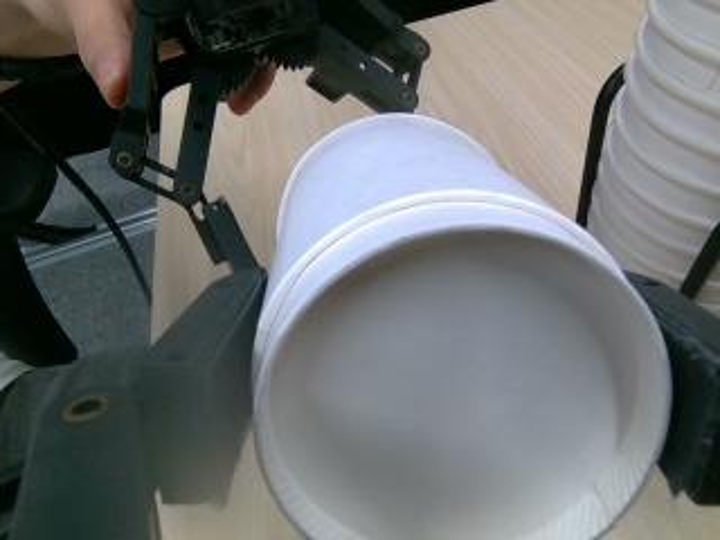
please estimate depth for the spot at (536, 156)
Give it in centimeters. 35.7 centimeters
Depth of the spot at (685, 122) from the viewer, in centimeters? 14.5 centimeters
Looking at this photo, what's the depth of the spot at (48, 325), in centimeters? 49.6 centimeters
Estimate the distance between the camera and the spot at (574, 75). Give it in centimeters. 41.5 centimeters
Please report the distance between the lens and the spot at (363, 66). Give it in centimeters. 19.8 centimeters
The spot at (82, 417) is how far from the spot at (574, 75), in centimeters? 45.7 centimeters
